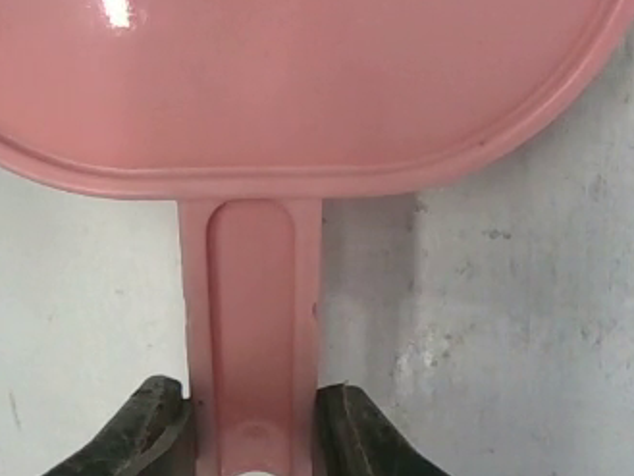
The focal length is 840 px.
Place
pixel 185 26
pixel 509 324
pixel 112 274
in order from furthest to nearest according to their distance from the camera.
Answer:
pixel 112 274, pixel 509 324, pixel 185 26

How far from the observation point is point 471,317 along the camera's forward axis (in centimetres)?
16.7

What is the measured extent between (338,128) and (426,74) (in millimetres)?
15

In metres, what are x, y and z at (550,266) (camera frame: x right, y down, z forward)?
(0.044, 0.006, 0.160)

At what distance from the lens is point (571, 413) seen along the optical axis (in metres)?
0.168

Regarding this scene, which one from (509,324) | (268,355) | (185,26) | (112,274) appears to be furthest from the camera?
(112,274)

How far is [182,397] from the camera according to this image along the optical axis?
132 mm

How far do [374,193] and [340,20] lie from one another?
2.6 cm

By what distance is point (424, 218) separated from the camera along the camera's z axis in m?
0.163

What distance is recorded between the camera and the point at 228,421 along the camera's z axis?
144 mm

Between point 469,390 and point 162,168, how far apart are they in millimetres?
83

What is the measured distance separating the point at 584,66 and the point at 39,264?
129 millimetres

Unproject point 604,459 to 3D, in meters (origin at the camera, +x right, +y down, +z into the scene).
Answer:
(0.058, 0.045, 0.169)

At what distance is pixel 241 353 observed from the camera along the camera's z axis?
0.453 feet

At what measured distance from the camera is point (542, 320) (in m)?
0.163

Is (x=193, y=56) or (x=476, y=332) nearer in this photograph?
(x=193, y=56)

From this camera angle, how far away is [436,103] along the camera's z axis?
0.126 metres

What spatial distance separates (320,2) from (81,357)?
115 millimetres

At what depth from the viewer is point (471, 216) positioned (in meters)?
0.161

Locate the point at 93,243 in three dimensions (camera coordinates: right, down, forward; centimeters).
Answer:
(-5.1, 0.1, 18.7)

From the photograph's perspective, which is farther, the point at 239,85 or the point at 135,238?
the point at 135,238

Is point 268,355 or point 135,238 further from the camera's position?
point 135,238
